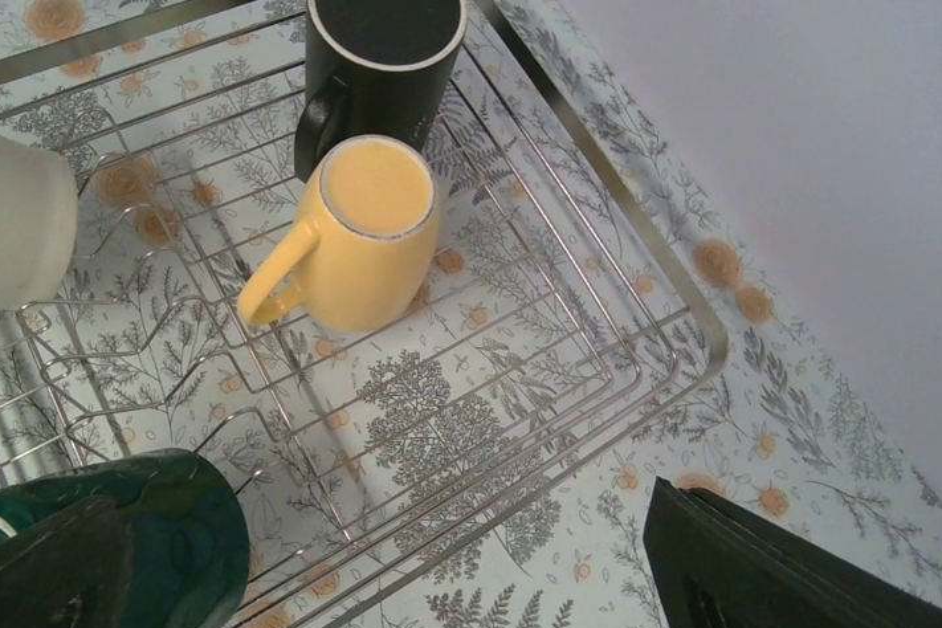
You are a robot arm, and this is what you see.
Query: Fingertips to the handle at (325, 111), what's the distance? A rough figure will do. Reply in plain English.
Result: From the fingertips, the distance to the handle at (325, 111) comes to 25 cm.
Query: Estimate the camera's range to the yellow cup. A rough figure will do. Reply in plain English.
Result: By my estimate, the yellow cup is 27 cm from the camera.
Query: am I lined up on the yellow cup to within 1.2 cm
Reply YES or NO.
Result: NO
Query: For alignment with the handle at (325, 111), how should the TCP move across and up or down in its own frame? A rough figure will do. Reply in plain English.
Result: The in-plane displacement from the gripper axis to the handle at (325, 111) amounts to 4 cm to the left and 4 cm up.
